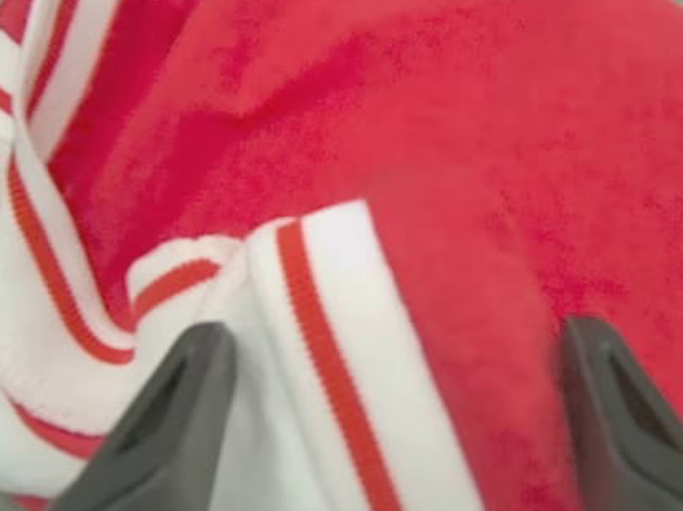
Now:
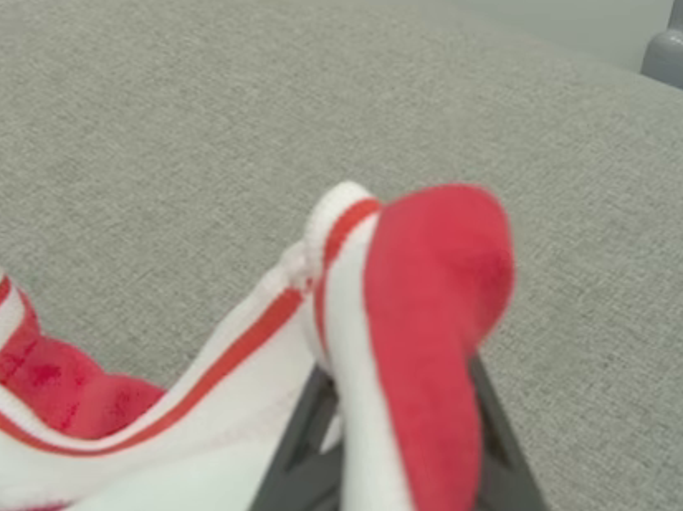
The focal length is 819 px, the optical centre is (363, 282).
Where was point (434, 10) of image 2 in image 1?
out of view
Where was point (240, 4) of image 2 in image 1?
out of view
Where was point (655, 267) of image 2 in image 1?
out of view
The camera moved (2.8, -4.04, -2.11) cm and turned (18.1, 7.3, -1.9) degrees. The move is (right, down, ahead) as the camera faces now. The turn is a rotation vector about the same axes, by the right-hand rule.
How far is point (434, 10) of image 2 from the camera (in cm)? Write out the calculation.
In image 1: out of view, so can't triangulate
Depth ≈ 42.6 cm
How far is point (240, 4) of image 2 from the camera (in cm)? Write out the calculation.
In image 1: out of view, so can't triangulate
Depth ≈ 40.6 cm
